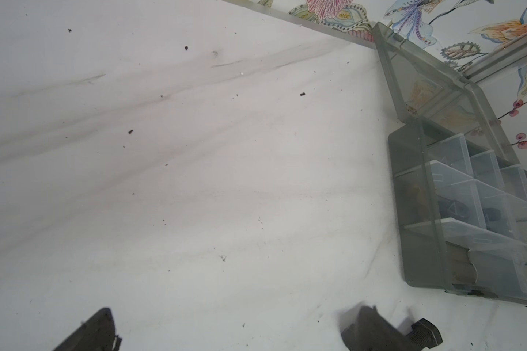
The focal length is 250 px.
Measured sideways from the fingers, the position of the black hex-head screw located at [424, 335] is 18.9 centimetres to the right.
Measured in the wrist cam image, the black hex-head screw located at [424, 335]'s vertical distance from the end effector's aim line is 15.3 centimetres down.
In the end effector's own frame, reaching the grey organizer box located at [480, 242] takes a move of 30.7 centimetres to the right, 11.5 centimetres down and 18.2 centimetres forward.
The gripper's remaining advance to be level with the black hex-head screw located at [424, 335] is 9.3 centimetres.
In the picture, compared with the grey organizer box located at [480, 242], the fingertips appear lower.
